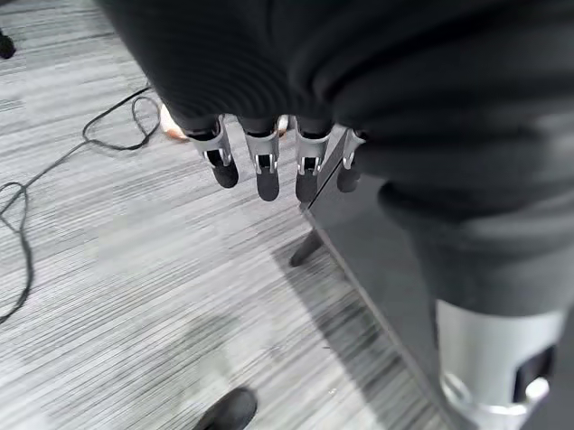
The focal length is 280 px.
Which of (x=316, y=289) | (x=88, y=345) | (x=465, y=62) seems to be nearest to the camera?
(x=465, y=62)

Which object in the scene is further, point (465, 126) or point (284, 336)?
point (284, 336)

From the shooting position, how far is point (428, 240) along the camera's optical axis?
73 mm

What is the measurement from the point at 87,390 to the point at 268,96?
632mm

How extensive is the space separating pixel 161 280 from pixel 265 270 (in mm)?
222

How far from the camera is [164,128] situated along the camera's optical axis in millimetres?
767

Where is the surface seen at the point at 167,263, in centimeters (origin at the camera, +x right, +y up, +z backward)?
(-25.7, -10.6, -61.1)

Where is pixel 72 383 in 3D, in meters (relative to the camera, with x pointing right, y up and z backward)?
(-0.375, -0.296, -0.485)

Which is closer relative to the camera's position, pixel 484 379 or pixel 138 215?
pixel 484 379

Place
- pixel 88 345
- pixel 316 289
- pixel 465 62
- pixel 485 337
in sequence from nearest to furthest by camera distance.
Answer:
pixel 465 62, pixel 485 337, pixel 88 345, pixel 316 289

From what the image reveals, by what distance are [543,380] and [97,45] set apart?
1104 mm

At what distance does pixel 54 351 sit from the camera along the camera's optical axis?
0.50m

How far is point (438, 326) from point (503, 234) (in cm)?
4.8

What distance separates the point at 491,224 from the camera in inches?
2.35

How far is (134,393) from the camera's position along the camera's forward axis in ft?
1.63

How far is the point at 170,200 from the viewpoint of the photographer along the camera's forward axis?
68.2 centimetres

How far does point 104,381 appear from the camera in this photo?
0.49m

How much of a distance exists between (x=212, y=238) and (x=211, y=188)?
5.48 inches

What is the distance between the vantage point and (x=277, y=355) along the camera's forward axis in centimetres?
57.5

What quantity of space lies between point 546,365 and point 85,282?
2.238 ft

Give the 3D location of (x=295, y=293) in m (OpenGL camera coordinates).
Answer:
(0.019, -0.184, -0.648)

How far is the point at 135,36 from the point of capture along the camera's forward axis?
0.217ft
